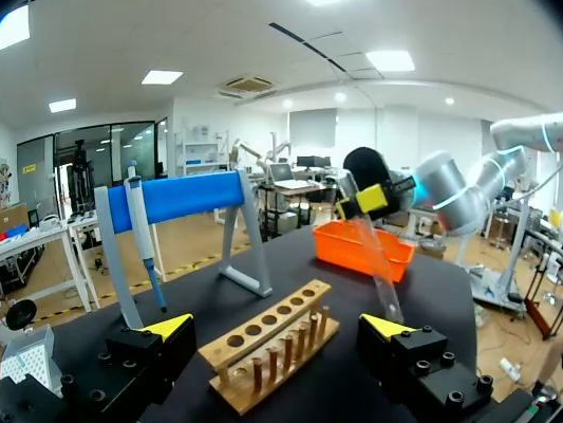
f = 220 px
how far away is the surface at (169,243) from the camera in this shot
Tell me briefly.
Somewhere near 272 cm.
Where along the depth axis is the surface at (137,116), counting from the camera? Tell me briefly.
Estimated at 449 cm.
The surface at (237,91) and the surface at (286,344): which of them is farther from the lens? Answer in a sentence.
The more distant is the surface at (237,91).
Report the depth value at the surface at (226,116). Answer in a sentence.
I'd estimate 504 cm.
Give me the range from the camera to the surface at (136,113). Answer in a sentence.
It's roughly 444 cm from the lens.
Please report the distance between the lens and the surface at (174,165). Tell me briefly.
About 447 cm from the camera.
